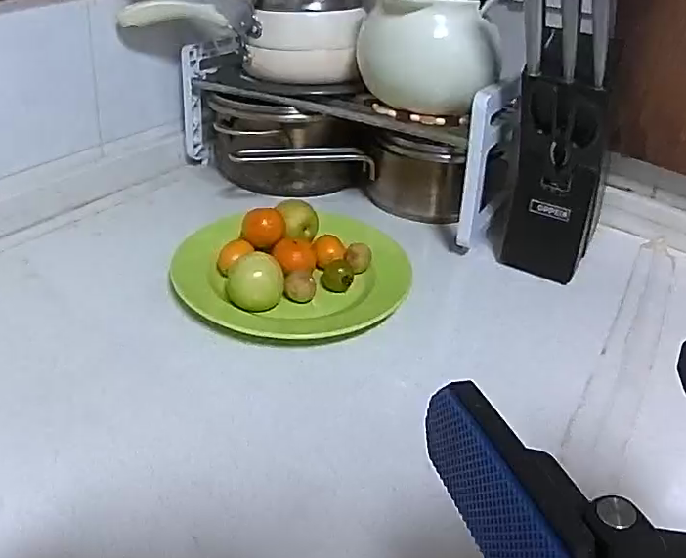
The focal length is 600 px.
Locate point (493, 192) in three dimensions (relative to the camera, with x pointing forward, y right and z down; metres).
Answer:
(0.687, 0.180, -0.096)

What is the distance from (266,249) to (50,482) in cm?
30.4

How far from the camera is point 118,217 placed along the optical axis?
25.77 inches

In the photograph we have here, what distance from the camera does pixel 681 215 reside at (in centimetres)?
65.8

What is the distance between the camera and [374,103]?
24.80 inches

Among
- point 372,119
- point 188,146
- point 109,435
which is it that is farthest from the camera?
point 188,146

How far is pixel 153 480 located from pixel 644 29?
2.132ft

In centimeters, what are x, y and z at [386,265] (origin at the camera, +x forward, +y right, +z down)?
(57.9, 4.2, -1.3)

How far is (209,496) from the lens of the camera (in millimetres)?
350

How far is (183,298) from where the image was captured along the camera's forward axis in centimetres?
49.6

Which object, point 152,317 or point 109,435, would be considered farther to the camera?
point 152,317

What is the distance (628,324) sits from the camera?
1.763ft

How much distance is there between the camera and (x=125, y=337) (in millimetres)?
475

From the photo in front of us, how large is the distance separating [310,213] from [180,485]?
0.318 meters

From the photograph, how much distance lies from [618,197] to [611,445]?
39.1 cm

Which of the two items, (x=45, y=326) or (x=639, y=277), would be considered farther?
(x=639, y=277)

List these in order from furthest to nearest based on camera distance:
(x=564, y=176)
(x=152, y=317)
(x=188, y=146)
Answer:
(x=188, y=146) → (x=564, y=176) → (x=152, y=317)

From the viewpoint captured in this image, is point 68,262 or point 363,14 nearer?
point 68,262

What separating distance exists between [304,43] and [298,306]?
1.035ft

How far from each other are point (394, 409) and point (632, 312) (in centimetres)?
29.1

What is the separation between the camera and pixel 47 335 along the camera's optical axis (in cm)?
46.3

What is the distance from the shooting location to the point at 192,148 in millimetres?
780

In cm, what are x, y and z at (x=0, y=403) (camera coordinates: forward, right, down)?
(38.7, -24.7, 9.9)
